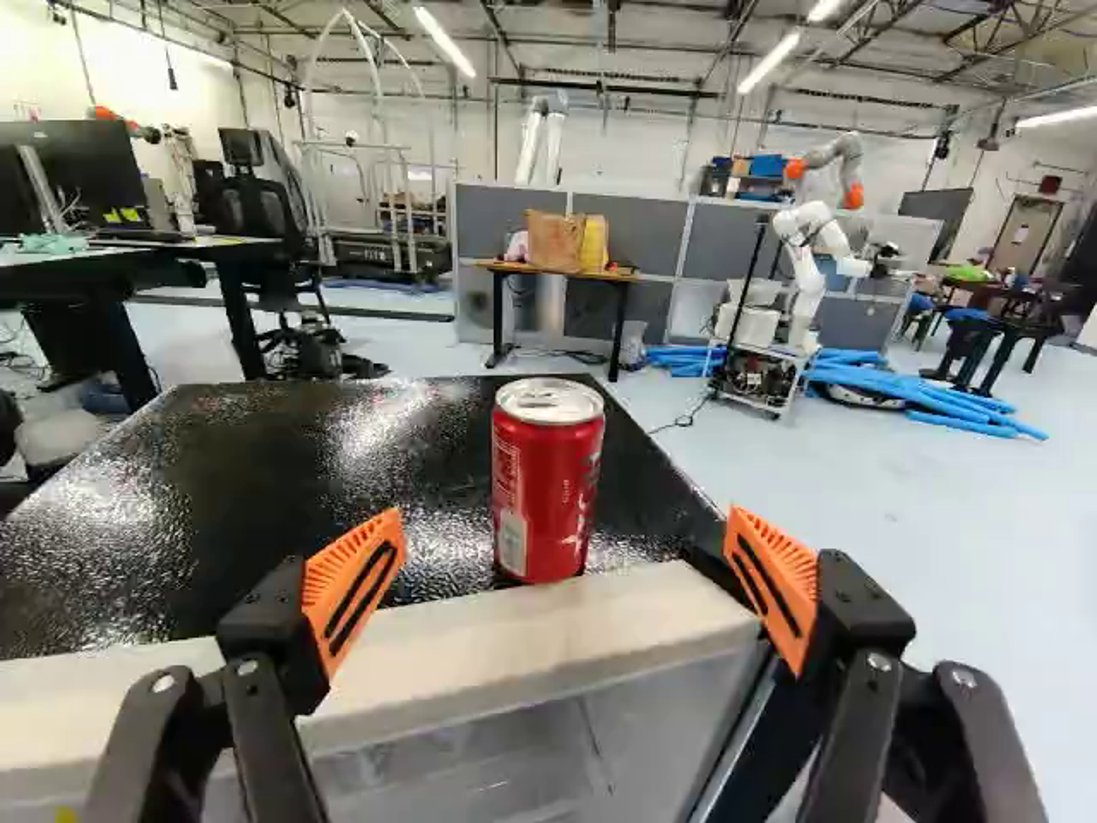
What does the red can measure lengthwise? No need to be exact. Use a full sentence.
The longest measurement of the red can is around 11 centimeters.
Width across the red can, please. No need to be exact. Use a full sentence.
The red can is roughly 5 centimeters across.
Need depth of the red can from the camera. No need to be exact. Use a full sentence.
Measured from the camera, the red can is 20 centimeters away.
